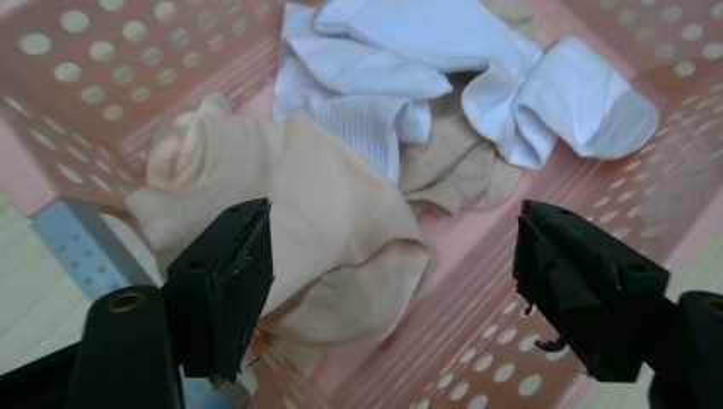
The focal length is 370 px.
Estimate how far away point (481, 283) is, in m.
0.194
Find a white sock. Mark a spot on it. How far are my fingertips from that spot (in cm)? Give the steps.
Where the fingertips would meet: at (393, 229), depth ≈ 11.4 cm
White sock: at (578, 103), depth ≈ 21.0 cm
Ahead = object depth - fingertip depth = 21.0 - 11.4 = 9.6 cm
Right of the fingertips ≈ 11.5 cm
Down from the fingertips ≈ -6.6 cm
Distance = √(ahead² + right² + down²) = √(9.6² + 11.5² + (-6.6)²) = 16.4 cm
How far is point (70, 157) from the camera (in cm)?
13.0
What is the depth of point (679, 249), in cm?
12.1
